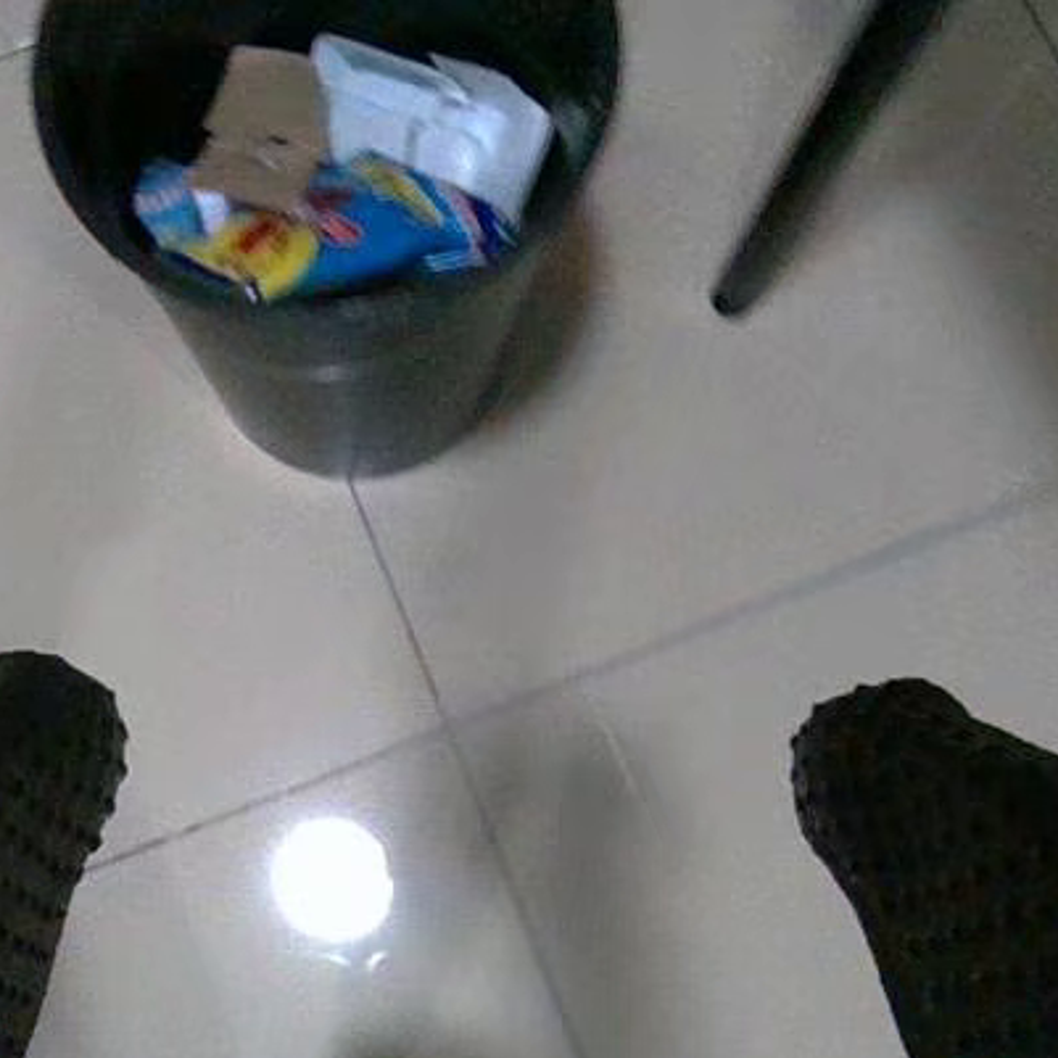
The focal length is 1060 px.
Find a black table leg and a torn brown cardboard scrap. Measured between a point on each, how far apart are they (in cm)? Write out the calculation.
Black table leg: at (782, 225), depth ≈ 60.5 cm
Torn brown cardboard scrap: at (267, 120), depth ≈ 54.3 cm
Offset in the image plane ≈ 29.1 cm
Depth offset = 60.5 - 54.3 = 6.2 cm
Straight-line distance = √(offset in the image plane² + depth offset²) = √(29.1² + 6.2²) = 29.8 cm
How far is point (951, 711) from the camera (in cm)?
8.8
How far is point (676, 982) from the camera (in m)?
0.638
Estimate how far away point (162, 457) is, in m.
0.694
